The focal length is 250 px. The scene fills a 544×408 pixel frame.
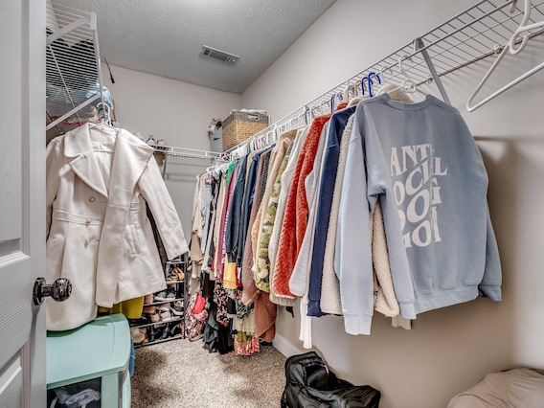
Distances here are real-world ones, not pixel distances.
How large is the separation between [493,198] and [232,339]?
1.90m

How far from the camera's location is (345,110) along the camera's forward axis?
31.9 inches

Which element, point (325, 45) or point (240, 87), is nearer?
point (325, 45)

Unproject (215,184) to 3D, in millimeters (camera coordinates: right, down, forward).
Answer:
(-434, -150, 1883)

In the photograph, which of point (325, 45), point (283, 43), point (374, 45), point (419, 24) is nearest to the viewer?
point (419, 24)

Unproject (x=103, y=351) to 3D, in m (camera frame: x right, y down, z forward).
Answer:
(-0.65, 0.57, 0.94)

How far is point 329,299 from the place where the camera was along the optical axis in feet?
2.35

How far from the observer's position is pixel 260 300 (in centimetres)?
140

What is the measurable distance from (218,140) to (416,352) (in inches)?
88.3

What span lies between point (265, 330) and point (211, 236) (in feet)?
2.44

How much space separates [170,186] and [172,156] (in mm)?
314

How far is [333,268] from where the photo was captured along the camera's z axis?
0.73 m

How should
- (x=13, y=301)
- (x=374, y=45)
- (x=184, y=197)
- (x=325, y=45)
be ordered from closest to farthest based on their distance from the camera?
(x=13, y=301)
(x=374, y=45)
(x=325, y=45)
(x=184, y=197)

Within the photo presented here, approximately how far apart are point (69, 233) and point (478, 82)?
181cm

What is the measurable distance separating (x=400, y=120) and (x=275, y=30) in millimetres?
1610

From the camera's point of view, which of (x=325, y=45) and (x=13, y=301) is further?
(x=325, y=45)

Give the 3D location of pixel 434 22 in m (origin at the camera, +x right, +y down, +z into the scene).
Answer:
(0.70, -0.79, 1.12)

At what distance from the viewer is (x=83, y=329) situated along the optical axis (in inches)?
43.4

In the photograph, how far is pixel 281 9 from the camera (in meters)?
1.73

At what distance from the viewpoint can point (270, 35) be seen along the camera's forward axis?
78.6 inches

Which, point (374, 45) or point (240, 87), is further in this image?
point (240, 87)

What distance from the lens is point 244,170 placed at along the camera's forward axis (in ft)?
4.74

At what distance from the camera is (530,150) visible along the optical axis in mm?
872
